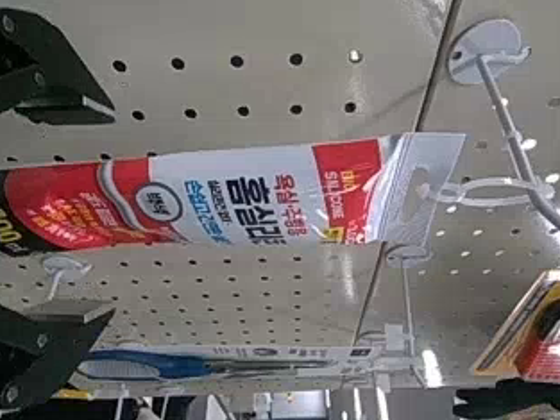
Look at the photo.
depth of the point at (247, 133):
22.2 cm
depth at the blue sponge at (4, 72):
not found
